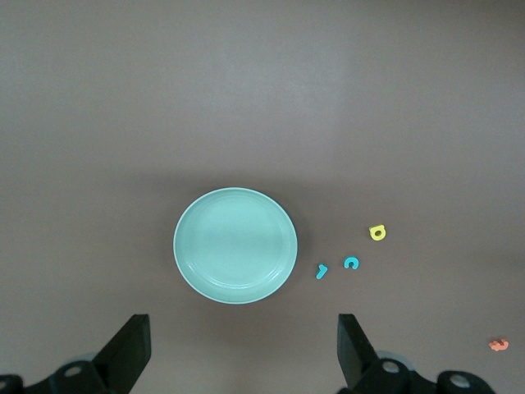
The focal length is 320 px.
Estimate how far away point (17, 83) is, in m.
0.469
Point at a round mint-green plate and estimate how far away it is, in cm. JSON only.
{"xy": [235, 237], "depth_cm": 52.9}
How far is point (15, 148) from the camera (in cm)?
49.0
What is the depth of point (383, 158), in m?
0.508
